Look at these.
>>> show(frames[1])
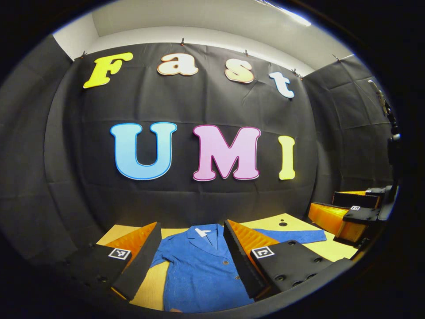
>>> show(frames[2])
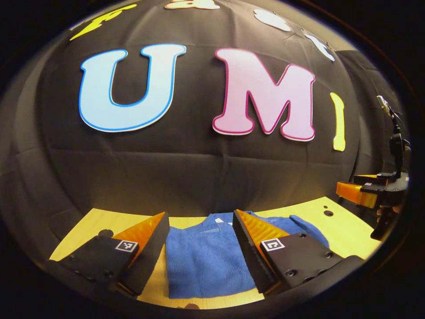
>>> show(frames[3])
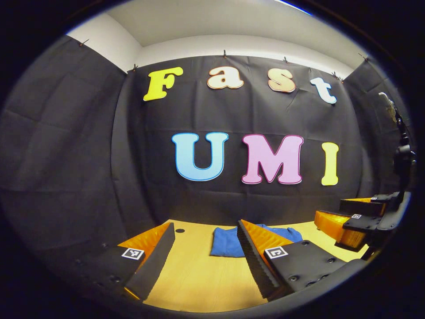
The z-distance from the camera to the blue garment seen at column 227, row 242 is 54 centimeters.
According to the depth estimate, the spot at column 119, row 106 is 83 centimeters from the camera.
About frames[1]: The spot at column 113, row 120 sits 58 centimeters from the camera.
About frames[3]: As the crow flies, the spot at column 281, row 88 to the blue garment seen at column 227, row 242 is 105 centimeters.
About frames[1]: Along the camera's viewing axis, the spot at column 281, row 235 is 54 centimeters out.
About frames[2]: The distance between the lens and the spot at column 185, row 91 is 32 centimeters.
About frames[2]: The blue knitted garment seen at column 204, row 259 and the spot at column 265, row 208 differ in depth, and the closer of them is the blue knitted garment seen at column 204, row 259.
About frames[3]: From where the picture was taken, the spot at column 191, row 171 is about 81 centimeters away.
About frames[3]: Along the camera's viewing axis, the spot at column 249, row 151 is 76 centimeters out.
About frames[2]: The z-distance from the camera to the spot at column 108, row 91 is 26 centimeters.
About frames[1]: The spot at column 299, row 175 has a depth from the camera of 88 centimeters.
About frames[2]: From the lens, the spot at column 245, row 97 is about 33 centimeters away.
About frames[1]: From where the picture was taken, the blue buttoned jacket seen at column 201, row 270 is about 36 centimeters away.
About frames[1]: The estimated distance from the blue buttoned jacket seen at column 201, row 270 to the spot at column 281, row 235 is 42 centimeters.
